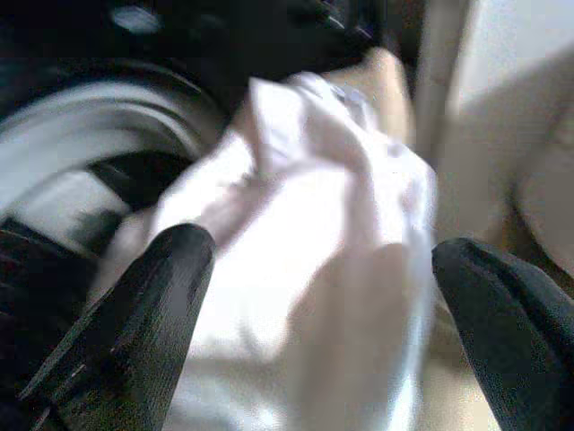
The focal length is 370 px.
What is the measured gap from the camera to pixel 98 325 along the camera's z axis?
0.06 metres

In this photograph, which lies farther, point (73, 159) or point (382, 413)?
point (73, 159)

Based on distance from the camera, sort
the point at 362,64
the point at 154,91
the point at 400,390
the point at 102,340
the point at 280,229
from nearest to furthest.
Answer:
the point at 102,340 → the point at 400,390 → the point at 280,229 → the point at 362,64 → the point at 154,91

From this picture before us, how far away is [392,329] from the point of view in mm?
100

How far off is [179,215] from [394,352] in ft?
0.38

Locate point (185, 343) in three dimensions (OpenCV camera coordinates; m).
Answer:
(-0.025, 0.031, 0.087)

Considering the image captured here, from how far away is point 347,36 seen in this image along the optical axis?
0.837 feet

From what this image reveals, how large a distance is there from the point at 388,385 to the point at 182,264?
0.06 meters

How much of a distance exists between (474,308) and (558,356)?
24 millimetres

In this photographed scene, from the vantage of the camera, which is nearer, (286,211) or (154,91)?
(286,211)

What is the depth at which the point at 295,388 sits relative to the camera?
0.330 feet

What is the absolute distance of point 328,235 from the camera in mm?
125

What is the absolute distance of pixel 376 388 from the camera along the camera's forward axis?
0.09 m

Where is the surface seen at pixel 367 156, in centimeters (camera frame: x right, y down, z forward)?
(2.9, -2.1, 13.5)

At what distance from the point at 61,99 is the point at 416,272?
44.9cm

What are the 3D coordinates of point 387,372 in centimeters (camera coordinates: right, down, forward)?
(2.5, 4.1, 9.4)

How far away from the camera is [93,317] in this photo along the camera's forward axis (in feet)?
0.21

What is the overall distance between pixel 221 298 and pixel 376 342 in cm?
4.6

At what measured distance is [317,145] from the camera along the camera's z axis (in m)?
0.17

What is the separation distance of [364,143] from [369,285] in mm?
59

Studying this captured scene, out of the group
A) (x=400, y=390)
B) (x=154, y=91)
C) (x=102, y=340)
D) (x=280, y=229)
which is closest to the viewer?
(x=102, y=340)

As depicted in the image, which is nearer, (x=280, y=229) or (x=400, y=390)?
(x=400, y=390)

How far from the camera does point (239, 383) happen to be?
3.98 inches
